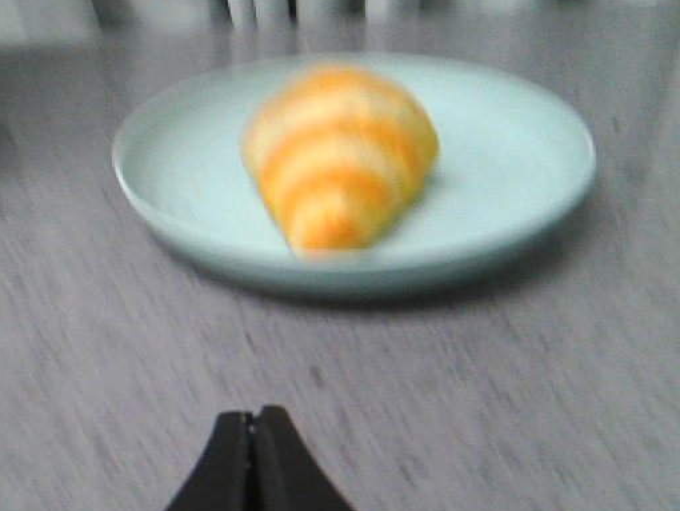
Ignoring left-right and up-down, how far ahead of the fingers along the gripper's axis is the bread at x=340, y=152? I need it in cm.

Around 15.5 cm to go.

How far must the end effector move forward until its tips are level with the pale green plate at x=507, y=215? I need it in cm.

Estimated 16.2 cm.

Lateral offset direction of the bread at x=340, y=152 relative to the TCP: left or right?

I'm going with right.

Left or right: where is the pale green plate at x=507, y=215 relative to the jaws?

It's right for the pale green plate at x=507, y=215.

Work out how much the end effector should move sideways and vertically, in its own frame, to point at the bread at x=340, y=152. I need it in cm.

It's 3.3 cm right and 2.9 cm up.

